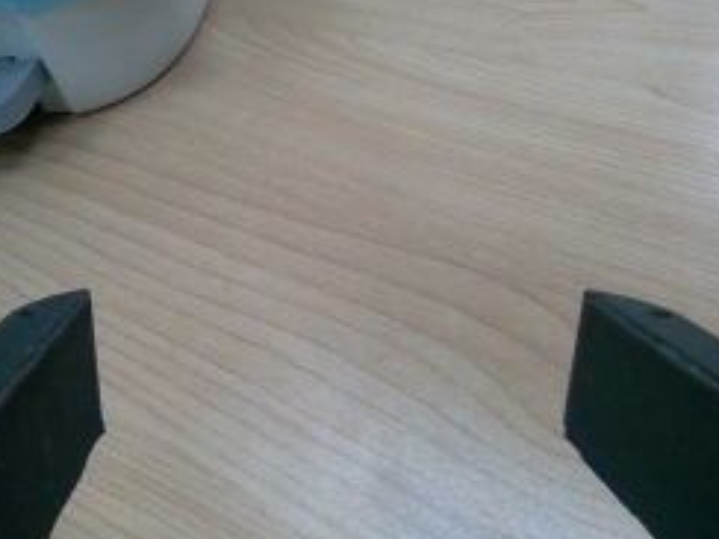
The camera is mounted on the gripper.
Camera distance of the surface at (x=243, y=396)?
~16.7 cm
How distant is the surface at (x=222, y=334) from the surface at (x=602, y=313)?
~11.3 cm
What's the z-distance of the surface at (x=416, y=163) from the camera?
~21.9 cm
Work out how far the surface at (x=685, y=166) is from the camera's viewpoint.
~20.5 cm
